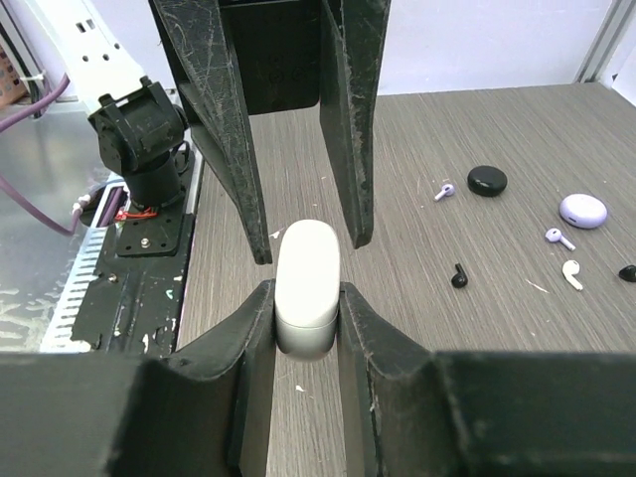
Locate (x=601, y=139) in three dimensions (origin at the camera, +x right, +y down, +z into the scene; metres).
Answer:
(0.436, -0.156, 0.582)

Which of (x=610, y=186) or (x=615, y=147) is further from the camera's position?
(x=615, y=147)

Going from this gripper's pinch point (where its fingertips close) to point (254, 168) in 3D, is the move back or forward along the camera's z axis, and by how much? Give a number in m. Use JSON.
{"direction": "back", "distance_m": 0.023}

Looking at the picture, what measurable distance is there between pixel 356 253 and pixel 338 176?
29.8 centimetres

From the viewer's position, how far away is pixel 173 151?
1.733 ft

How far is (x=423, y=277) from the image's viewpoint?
0.421 meters

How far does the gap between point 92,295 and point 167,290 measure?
78 millimetres

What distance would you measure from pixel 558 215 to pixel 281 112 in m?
0.438

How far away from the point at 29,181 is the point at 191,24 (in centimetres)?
56.8

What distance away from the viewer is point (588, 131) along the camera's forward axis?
1.960 feet

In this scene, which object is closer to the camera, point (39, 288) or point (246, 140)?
point (246, 140)

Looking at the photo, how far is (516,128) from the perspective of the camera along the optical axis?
60.7cm

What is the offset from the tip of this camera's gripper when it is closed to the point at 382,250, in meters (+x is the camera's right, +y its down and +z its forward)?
(0.081, -0.009, 0.298)

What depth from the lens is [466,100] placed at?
0.668 m

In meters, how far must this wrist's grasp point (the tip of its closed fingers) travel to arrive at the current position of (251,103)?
0.087

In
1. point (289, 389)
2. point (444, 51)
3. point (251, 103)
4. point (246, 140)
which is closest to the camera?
point (246, 140)

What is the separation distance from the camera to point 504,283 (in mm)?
412

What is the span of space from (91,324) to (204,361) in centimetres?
37.5

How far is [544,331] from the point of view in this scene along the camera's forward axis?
374 millimetres

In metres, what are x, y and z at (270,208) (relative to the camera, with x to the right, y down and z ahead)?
(-0.053, -0.044, 0.499)

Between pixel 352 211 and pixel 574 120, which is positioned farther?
pixel 574 120

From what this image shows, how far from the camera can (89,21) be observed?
1.185ft

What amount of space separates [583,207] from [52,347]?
595mm

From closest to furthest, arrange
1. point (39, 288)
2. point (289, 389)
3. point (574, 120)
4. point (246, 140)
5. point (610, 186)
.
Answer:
point (246, 140) < point (289, 389) < point (39, 288) < point (610, 186) < point (574, 120)

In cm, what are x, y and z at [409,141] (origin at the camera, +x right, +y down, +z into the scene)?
(14.8, -15.4, 59.2)

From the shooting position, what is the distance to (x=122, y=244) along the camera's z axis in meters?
0.452

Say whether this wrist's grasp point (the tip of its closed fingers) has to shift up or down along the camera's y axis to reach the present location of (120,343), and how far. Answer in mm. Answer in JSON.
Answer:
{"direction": "down", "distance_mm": 79}
